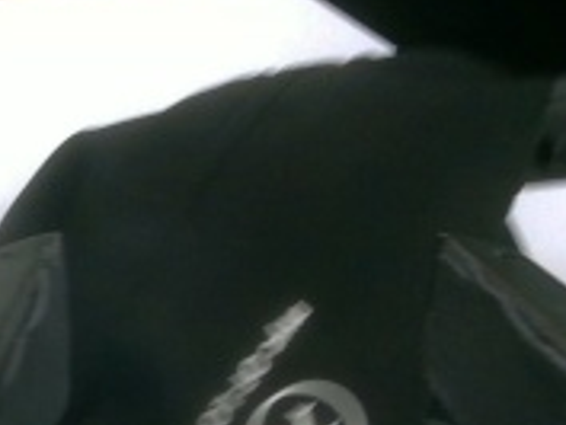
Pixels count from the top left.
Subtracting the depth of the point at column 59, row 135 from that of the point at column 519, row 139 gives -11 centimetres.
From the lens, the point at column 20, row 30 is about 36 centimetres away.
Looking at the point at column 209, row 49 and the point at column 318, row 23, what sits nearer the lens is the point at column 209, row 49.
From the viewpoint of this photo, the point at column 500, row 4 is 80 centimetres away.
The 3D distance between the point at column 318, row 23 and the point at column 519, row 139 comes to 36 centimetres.
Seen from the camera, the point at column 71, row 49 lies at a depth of 36 centimetres.
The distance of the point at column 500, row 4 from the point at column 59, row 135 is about 63 centimetres.
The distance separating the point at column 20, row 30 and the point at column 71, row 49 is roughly 3 centimetres.
